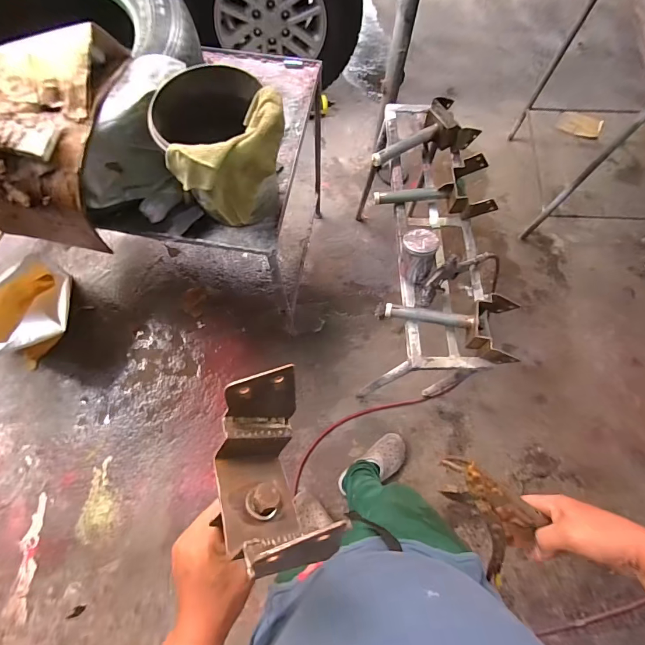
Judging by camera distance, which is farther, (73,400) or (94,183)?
(73,400)

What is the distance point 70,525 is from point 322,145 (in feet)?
6.175

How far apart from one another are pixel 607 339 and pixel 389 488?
1270 mm

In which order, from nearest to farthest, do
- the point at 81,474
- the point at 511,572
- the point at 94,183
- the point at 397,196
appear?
the point at 94,183, the point at 397,196, the point at 511,572, the point at 81,474

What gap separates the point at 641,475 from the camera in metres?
1.350

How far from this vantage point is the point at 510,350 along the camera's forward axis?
1519 mm

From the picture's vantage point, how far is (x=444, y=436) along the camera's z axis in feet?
4.594

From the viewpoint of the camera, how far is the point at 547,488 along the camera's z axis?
1.317 meters

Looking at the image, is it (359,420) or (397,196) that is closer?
(397,196)

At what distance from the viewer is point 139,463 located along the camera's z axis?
136.4cm

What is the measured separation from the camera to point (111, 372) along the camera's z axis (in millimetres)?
1447

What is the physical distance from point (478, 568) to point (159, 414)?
1254mm

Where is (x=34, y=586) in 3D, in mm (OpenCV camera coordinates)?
(-963, 883, 1210)

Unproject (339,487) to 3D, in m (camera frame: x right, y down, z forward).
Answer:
(0.060, 0.591, 1.302)

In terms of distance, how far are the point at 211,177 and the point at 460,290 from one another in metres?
1.158

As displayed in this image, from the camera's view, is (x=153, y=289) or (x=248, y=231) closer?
(x=248, y=231)

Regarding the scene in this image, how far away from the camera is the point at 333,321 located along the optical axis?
1523 millimetres

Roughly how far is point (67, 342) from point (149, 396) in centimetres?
39.9

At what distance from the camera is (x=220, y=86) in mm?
688

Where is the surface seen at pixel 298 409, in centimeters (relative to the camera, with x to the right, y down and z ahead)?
(-9.1, 33.5, 140.1)

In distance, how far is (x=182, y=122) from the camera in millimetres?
705

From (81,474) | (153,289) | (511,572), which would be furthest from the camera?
(153,289)

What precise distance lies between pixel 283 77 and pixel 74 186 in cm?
64.1
